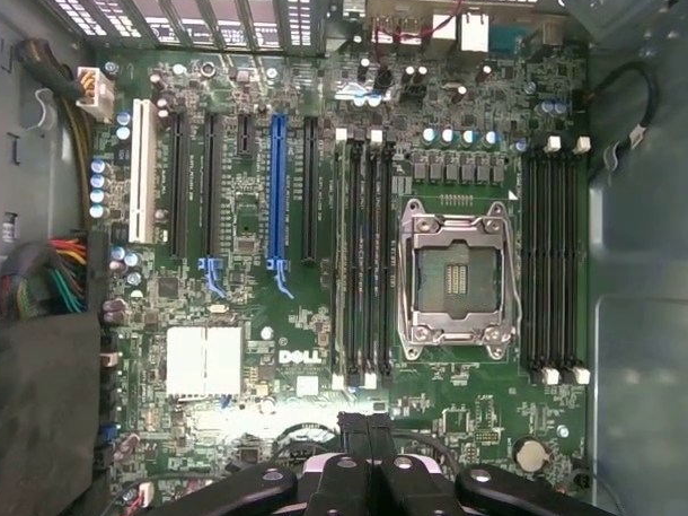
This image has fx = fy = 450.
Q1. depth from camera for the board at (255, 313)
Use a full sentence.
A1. Along the camera's viewing axis, the board at (255, 313) is 11.1 inches out.

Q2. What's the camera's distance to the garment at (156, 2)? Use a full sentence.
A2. The camera can't see the garment from here.

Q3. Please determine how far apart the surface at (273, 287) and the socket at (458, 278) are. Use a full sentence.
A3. From the surface at (273, 287) to the socket at (458, 278) it is 4.7 inches.

